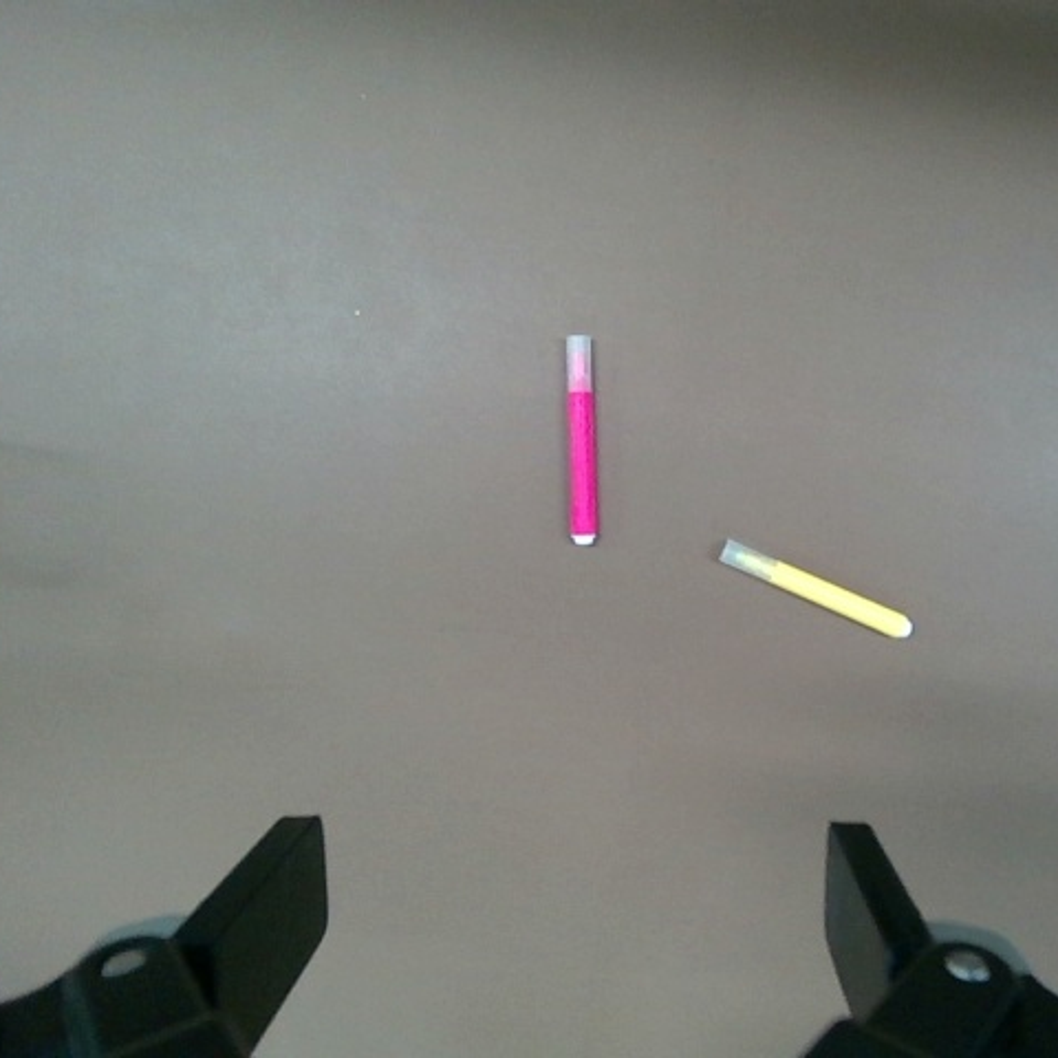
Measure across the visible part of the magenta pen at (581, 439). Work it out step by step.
Real size ≈ 13.4 cm
Opposite edges: (580, 335), (584, 545)
Size in pixels = √((584 − 580)² + (545 − 335)²) = 210 px
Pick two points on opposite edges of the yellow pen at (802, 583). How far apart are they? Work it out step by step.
Real size ≈ 13.4 cm
Opposite edges: (723, 549), (910, 631)
Size in pixels = √((910 − 723)² + (631 − 549)²) = 204 px
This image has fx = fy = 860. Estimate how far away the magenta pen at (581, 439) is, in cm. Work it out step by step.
Depth = focal length × real size ÷ size in pixels = 860 × 13.4 ÷ 210 = 54.9 cm
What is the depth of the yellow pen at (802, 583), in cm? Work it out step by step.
Depth = focal length × real size ÷ size in pixels = 860 × 13.4 ÷ 204 = 56.5 cm
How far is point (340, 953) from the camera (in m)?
0.593
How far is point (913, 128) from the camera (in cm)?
53.6
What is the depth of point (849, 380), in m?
0.551
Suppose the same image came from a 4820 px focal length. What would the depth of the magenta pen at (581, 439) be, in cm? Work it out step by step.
Depth = focal length × real size ÷ size in pixels = 4820 × 13.4 ÷ 210 = 307.6 cm
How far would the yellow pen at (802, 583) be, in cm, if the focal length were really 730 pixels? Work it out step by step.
Depth = focal length × real size ÷ size in pixels = 730 × 13.4 ÷ 204 = 48.0 cm
